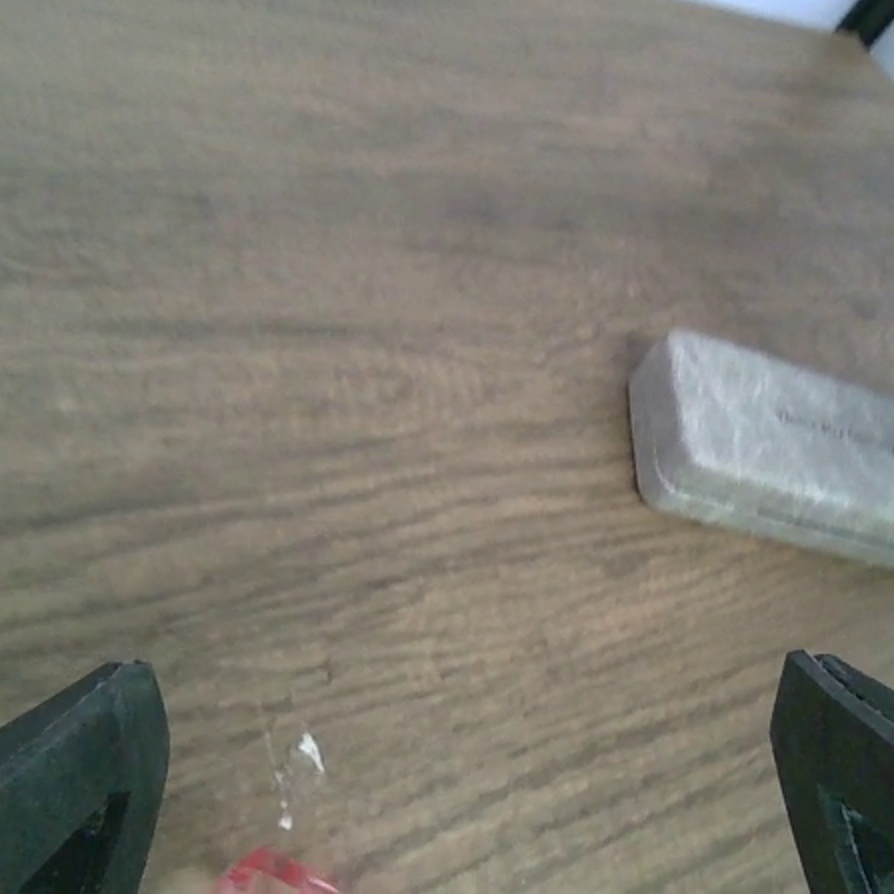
Prompt: Straight-line distance, gripper fingertips to the grey case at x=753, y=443 in centimetres? Digits only.
Response: 22.1

